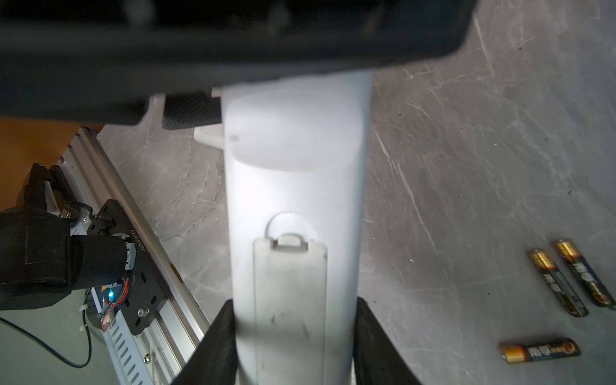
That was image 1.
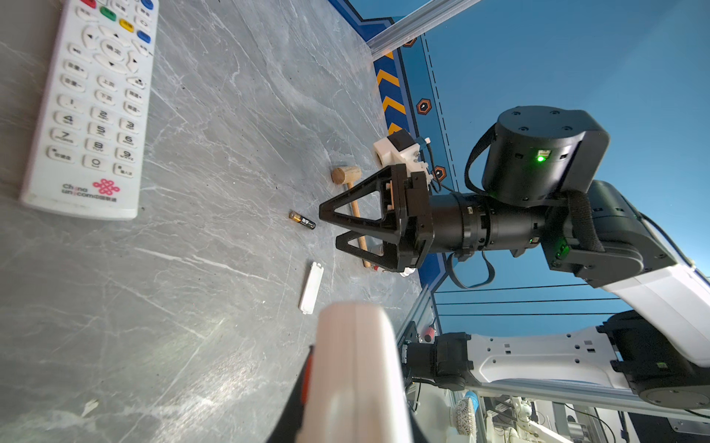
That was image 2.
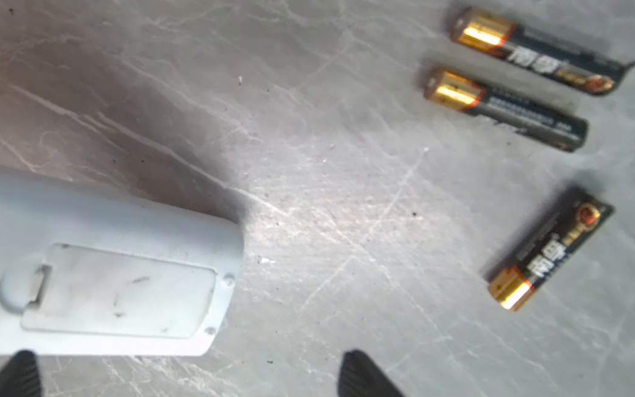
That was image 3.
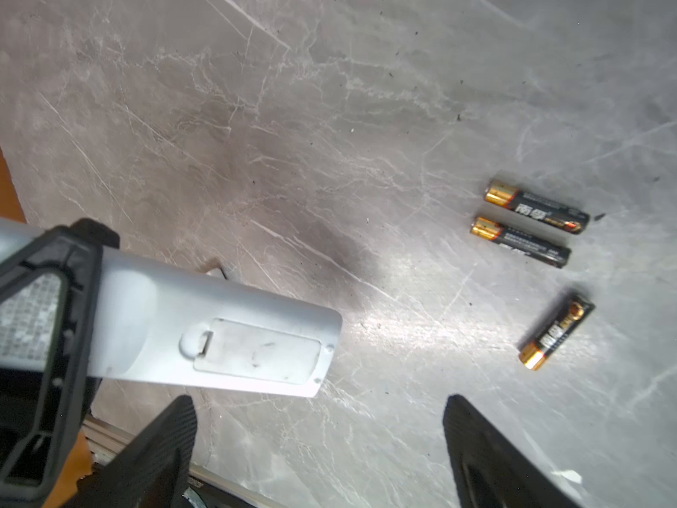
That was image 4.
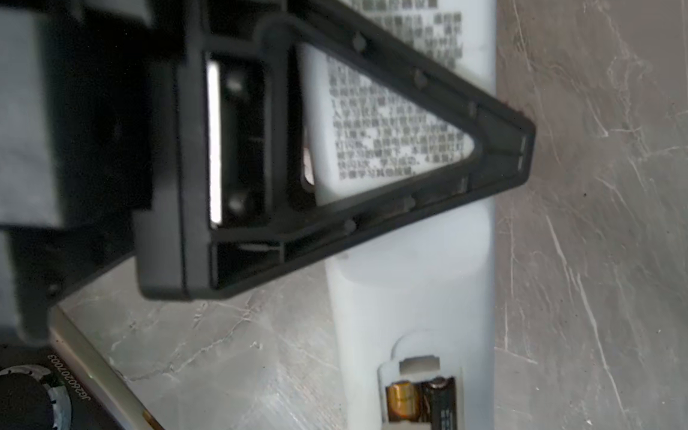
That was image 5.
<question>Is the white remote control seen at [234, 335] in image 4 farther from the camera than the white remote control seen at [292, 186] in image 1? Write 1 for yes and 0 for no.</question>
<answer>1</answer>
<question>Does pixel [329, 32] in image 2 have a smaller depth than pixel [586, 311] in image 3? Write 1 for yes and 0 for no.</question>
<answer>0</answer>
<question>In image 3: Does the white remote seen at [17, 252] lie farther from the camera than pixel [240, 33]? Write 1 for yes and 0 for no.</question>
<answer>0</answer>
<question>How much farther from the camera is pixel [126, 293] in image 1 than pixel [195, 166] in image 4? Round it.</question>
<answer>0.06 meters</answer>
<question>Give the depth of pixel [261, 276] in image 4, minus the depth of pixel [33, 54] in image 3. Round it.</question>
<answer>0.10 meters</answer>
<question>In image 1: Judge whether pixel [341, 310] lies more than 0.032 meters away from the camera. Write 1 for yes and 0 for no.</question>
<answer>1</answer>
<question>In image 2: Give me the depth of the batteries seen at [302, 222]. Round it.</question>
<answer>0.33 meters</answer>
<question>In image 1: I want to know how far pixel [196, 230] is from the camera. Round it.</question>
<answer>0.29 meters</answer>
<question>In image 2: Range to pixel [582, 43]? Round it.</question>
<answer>0.58 meters</answer>
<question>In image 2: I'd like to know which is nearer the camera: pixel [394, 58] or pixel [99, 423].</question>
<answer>pixel [99, 423]</answer>
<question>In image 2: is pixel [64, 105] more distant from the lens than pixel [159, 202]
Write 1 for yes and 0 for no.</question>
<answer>0</answer>
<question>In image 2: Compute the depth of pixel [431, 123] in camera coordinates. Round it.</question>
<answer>0.76 meters</answer>
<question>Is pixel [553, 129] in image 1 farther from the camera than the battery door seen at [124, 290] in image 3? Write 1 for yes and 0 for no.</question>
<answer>1</answer>
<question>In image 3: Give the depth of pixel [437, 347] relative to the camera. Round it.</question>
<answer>0.19 meters</answer>
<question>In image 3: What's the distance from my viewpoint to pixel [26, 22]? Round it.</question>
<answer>0.13 meters</answer>
